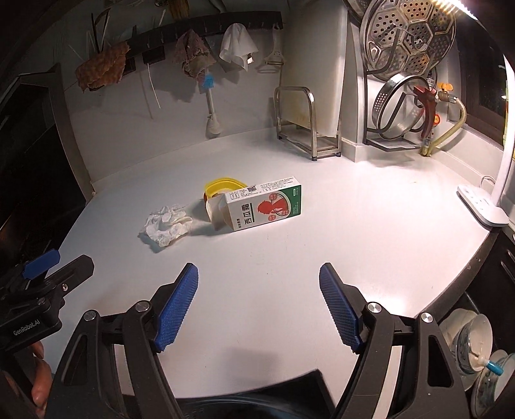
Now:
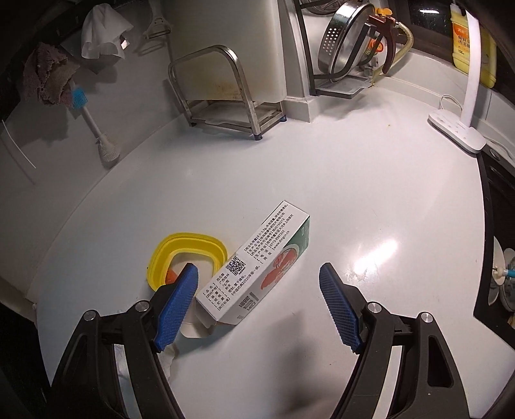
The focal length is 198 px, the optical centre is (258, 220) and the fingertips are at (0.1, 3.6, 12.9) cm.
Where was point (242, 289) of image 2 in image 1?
[248, 197]
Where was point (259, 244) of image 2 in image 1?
[268, 185]
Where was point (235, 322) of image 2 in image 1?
[235, 227]
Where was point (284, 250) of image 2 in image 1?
[278, 193]
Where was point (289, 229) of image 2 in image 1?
[286, 185]
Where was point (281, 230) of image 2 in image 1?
[282, 184]
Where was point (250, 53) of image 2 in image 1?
[322, 98]
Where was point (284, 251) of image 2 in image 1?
[277, 194]
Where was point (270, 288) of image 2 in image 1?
[265, 220]
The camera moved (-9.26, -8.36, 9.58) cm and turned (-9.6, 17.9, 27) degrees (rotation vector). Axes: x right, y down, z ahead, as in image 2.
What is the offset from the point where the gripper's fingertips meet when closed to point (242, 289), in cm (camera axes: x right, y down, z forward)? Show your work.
In image 1: (248, 197)
Lens distortion: small
With the camera's turn undone = (248, 197) rotated by (9.6, -17.9, -27) degrees = (165, 184)
Parallax in y = 184 - 289 = -105 px
Pixels from centre = 184 - 220 = -36 px
Depth = (focal length * move down - pixels from centre * move ahead) / parallax = (198 * (-8.36) - (-36) * 9.58) / (-105) = (-1655.28 - (-344.88)) / (-105) = -1310.4 / (-105) = 12.5 cm
Right of the camera: about -1.1 cm
Down from the camera: about 4.6 cm
From the fingertips = (right, down, depth) - fingertips = (-1.1, 4.6, 12.5) - (0.1, 3.6, 12.9) = (-1.2, 1.0, -0.4) cm
Between the fingers? yes
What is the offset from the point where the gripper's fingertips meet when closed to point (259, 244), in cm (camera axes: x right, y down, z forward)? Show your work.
In image 1: (268, 185)
Lens distortion: small
With the camera's turn undone = (268, 185) rotated by (9.6, -17.9, -27) degrees = (179, 162)
Parallax in y = 162 - 244 = -82 px
Pixels from centre = 162 - 220 = -58 px
Depth = (focal length * move down - pixels from centre * move ahead) / parallax = (198 * (-8.36) - (-58) * 9.58) / (-82) = (-1655.28 - (-555.64)) / (-82) = -1099.64 / (-82) = 13.4 cm
Right of the camera = (x - centre x) * depth / focal length = (259 - 258) * 13.4 / 198 = 0.1 cm
Down from the camera = (y - centre y) * depth / focal length = (244 - 220) * 13.4 / 198 = 1.6 cm
From the fingertips = (right, down, depth) - fingertips = (0.1, 1.6, 13.4) - (0.1, 3.6, 12.9) = (0.0, -2.0, 0.5) cm
Between the fingers? no
